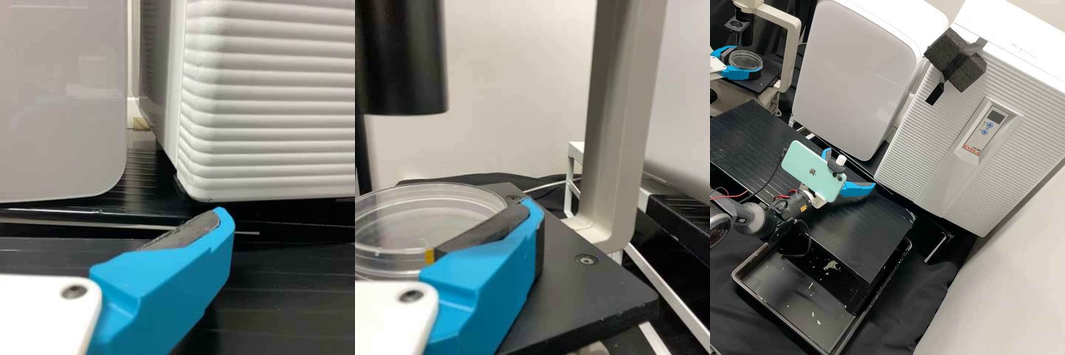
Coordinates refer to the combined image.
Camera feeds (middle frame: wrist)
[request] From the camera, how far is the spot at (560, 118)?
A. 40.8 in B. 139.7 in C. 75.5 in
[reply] A.
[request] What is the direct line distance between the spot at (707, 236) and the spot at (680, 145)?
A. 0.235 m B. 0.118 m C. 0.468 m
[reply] B.
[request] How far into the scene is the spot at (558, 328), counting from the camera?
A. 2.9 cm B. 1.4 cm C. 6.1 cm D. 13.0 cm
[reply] D.
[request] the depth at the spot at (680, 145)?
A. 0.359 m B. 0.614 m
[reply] A.
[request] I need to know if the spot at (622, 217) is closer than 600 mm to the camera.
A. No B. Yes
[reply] B.
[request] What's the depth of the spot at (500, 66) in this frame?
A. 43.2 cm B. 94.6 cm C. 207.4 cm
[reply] B.
